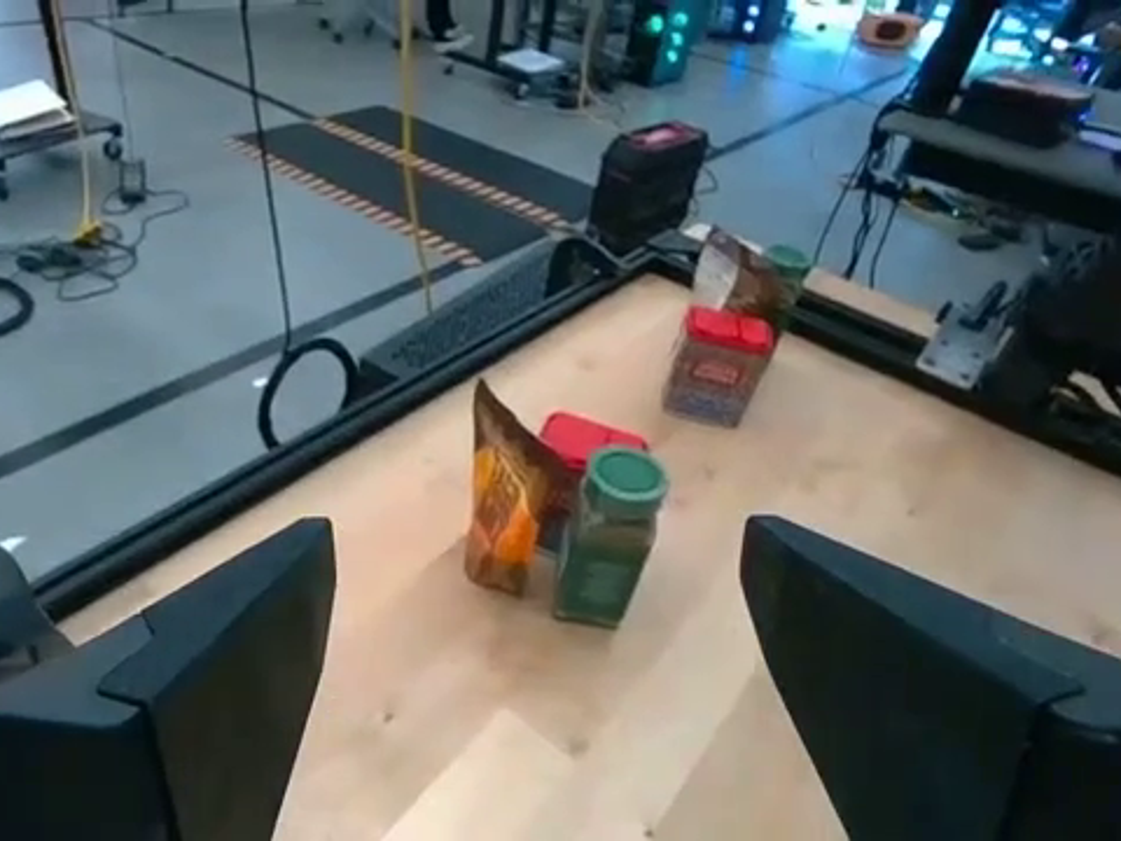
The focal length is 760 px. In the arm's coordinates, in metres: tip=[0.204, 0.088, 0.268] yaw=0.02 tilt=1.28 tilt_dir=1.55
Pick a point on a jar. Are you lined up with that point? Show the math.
Jar: pixel (610, 536)
Spot straight below the gripper: below the image
Offset right in the image ≈ 0.094 m
Offset up in the image ≈ 0.209 m
Image right, in the arm's axes = (cos(yaw), sin(yaw)) = (cos(0.02), sin(0.02)) = (1.000, 0.020)
Image up, in the arm's axes = (-sin(yaw), cos(yaw)) = (-0.020, 1.000)
Move = offset right × image right + offset up × image up = 0.094 × (1.000, 0.020) + 0.209 × (-0.020, 1.000) = (0.090, 0.211) m
Target = tip + move = (0.204, 0.088) + (0.090, 0.211) = (0.294, 0.299) m
Length of the move = √(0.090² + 0.211²) = 0.229 m
Lined up (within 0.02 m)? 0.229 ≥ 0.02, so no
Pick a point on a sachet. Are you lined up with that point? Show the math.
Sachet: pixel (503, 489)
Spot straight below the gripper: below the image
Offset right in the image ≈ 0.040 m
Offset up in the image ≈ 0.245 m
Image right, in the arm's axes = (cos(yaw), sin(yaw)) = (cos(0.02), sin(0.02)) = (1.000, 0.020)
Image up, in the arm's axes = (-sin(yaw), cos(yaw)) = (-0.020, 1.000)
Move = offset right × image right + offset up × image up = 0.040 × (1.000, 0.020) + 0.245 × (-0.020, 1.000) = (0.035, 0.246) m
Target = tip + move = (0.204, 0.088) + (0.035, 0.246) = (0.239, 0.334) m
Length of the move = √(0.035² + 0.246²) = 0.248 m
Lined up (within 0.02 m)? 0.248 ≥ 0.02, so no
